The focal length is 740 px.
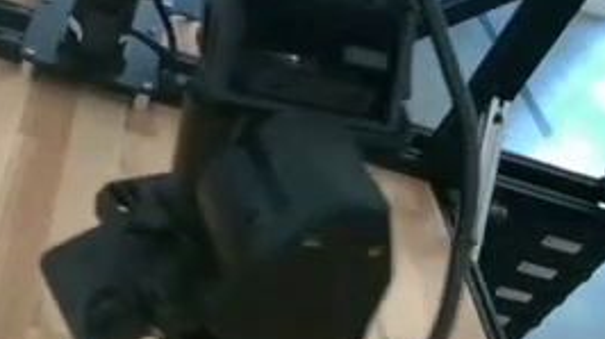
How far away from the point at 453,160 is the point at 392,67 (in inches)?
19.14

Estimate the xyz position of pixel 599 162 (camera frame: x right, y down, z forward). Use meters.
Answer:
(1.141, -0.014, 3.144)

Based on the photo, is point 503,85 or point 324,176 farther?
point 503,85

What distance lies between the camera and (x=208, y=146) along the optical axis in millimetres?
291

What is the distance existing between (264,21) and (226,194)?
62 mm

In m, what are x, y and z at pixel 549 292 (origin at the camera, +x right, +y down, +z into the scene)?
(0.276, 0.143, 0.889)

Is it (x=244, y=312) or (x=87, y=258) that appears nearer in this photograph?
(x=244, y=312)

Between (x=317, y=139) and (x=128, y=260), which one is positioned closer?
(x=317, y=139)

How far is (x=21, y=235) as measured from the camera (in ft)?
1.618

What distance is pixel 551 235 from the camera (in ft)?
2.750

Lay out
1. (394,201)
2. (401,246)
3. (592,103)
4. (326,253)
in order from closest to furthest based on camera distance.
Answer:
1. (326,253)
2. (401,246)
3. (394,201)
4. (592,103)

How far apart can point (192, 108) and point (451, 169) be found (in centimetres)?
50.3

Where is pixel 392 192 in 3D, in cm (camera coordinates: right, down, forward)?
(8.3, 2.4, 74.4)

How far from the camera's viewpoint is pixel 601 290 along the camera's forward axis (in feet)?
8.105

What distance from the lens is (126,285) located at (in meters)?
0.317

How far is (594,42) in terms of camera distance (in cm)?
432.5

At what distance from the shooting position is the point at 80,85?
0.664 metres

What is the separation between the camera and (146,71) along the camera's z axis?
681 millimetres

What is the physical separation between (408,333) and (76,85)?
0.362 m

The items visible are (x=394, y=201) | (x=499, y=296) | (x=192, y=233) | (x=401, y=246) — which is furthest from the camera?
(x=499, y=296)

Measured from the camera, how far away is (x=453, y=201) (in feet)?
2.476

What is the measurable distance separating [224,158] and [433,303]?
1.329ft

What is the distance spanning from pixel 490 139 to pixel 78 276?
1.626ft
